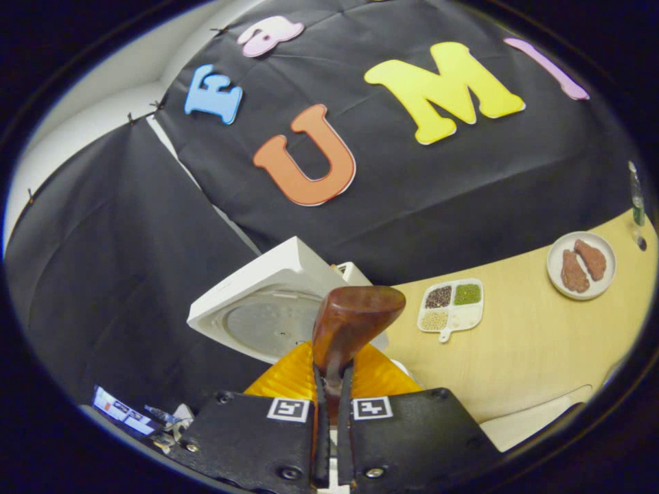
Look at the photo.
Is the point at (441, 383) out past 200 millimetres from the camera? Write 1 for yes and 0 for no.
1
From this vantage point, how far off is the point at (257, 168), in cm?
Depth: 68.9 centimetres.
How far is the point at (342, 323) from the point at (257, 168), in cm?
Looks like 74.3 centimetres.
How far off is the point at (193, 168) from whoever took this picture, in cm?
Depth: 78.5 centimetres.
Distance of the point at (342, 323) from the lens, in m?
Close to 0.077 metres.
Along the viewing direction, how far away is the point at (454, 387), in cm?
That's 28.5 centimetres.
